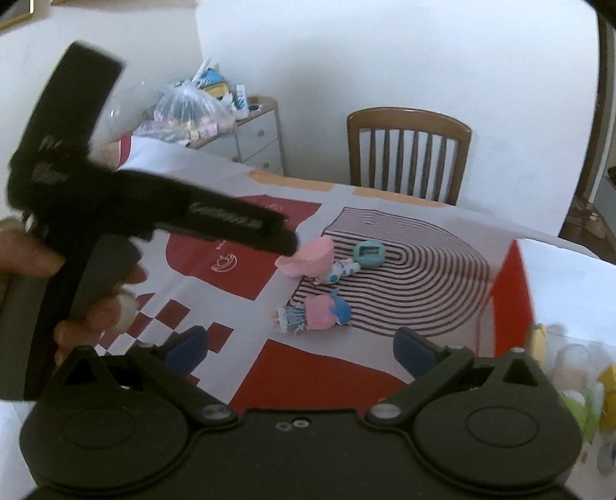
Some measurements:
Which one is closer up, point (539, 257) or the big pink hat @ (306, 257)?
point (539, 257)
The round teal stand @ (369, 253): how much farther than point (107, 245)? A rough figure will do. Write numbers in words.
twenty-two centimetres
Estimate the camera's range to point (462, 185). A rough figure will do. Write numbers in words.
ninety-seven centimetres
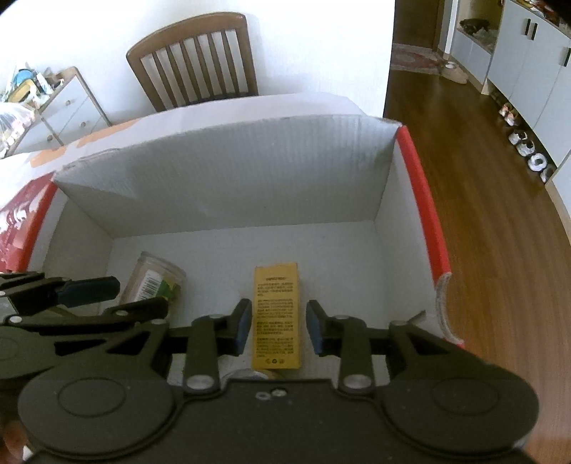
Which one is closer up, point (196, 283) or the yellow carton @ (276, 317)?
the yellow carton @ (276, 317)
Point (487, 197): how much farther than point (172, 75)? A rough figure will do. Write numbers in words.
twenty-four centimetres
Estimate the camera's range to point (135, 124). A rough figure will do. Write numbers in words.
thirty-six centimetres
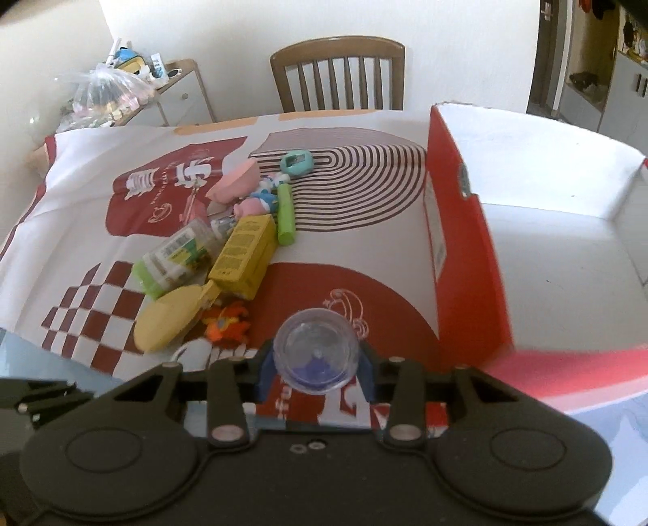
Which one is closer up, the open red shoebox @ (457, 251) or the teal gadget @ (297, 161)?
the open red shoebox
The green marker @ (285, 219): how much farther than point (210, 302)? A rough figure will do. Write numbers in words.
four centimetres
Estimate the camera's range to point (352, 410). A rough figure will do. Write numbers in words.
eighteen centimetres
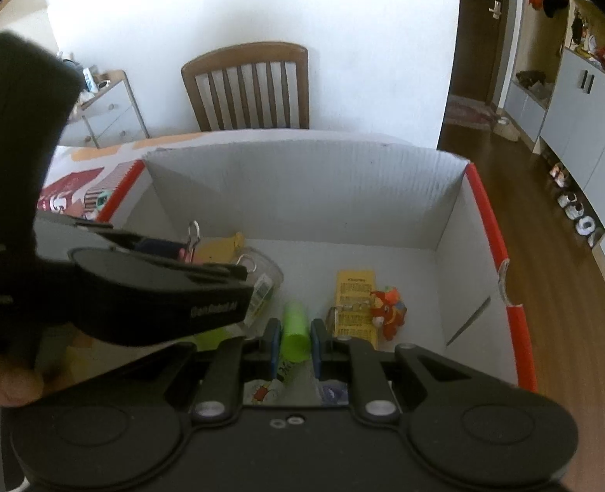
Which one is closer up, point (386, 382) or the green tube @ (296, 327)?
point (386, 382)
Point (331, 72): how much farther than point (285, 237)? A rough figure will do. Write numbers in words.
sixty-two centimetres
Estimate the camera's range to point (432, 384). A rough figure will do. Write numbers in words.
six centimetres
